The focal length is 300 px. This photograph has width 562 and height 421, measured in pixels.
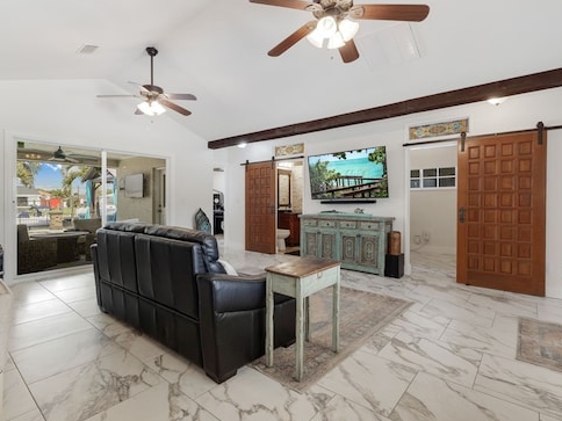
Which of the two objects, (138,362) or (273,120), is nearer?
(138,362)

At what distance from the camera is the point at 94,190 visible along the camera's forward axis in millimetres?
5155

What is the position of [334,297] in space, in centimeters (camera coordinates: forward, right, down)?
(236, 41, 68)

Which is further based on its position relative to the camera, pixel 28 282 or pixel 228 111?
pixel 228 111

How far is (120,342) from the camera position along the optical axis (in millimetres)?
2480

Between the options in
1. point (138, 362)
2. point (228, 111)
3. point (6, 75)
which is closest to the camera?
point (138, 362)

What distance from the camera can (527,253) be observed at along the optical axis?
160 inches

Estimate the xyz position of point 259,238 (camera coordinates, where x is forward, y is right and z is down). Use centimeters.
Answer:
(694, -53, 65)

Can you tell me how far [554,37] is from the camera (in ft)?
9.79

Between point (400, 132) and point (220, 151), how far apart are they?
430cm

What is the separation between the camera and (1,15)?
2.26 metres

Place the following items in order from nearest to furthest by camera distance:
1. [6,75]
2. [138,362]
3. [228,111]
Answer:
[138,362], [6,75], [228,111]

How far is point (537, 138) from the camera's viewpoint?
3.92 m

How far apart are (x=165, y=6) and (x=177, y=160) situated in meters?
3.71

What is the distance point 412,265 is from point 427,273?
58 cm

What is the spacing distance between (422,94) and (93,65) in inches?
183

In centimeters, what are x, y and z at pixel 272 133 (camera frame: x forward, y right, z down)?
(587, -20, -154)

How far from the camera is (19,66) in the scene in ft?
11.4

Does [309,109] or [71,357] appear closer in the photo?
[71,357]

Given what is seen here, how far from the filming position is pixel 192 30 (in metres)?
3.58

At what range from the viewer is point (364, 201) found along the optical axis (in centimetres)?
548

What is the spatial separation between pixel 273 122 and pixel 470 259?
388 cm

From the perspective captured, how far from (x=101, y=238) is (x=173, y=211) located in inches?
135
